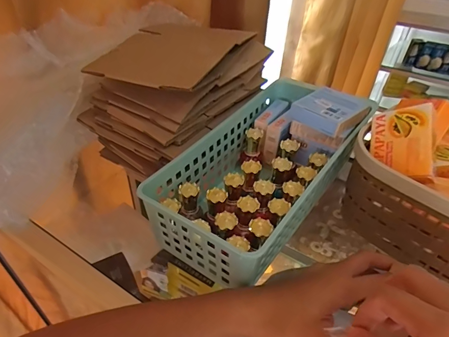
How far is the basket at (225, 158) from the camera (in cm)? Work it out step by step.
Opposite edges: (313, 86), (178, 259)
Physical size ~ 25.0 cm
Size in pixels = sqrt((313 - 178)**2 + (259 - 86)**2) = 219 px
Focal length ~ 330 px
Distance = focal length * physical size / size in pixels = 330 * 25.0 / 219 = 37.7 cm
